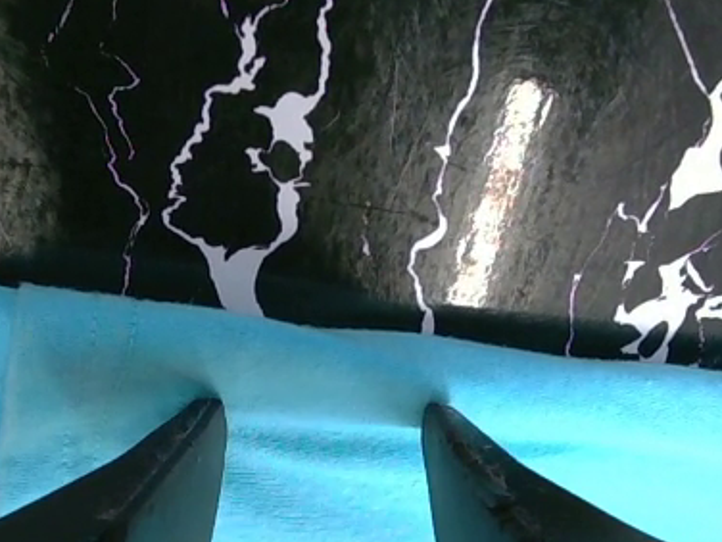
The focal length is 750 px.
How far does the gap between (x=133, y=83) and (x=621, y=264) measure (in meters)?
0.105

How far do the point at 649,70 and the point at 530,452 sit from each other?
83 millimetres

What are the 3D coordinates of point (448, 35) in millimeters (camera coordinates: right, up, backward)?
(14, 39, -128)

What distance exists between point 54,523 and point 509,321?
0.342ft

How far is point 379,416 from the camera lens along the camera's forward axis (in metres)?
0.154

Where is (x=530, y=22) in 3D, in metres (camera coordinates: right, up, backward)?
(0.029, 0.042, -0.131)

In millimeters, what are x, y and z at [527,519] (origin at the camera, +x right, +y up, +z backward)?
(20, -30, -88)

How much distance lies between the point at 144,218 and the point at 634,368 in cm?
11.2

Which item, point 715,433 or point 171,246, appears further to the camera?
point 715,433

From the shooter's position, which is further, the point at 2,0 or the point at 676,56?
the point at 676,56

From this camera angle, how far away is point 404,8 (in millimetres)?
124

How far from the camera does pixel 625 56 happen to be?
140 millimetres

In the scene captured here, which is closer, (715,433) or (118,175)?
(118,175)

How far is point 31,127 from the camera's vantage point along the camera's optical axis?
0.377 ft

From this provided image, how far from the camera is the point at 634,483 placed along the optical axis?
181mm

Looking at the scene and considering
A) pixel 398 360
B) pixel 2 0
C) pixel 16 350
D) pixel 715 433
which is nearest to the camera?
pixel 2 0

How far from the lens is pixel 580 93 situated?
0.461 ft

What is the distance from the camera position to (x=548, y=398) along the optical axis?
16.1cm

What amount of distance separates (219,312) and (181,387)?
1.7 centimetres

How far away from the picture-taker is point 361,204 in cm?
13.8

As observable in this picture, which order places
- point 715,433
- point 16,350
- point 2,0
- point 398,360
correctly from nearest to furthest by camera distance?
point 2,0, point 16,350, point 398,360, point 715,433

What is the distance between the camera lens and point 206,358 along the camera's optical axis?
139 millimetres

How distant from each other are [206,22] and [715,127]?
101 millimetres
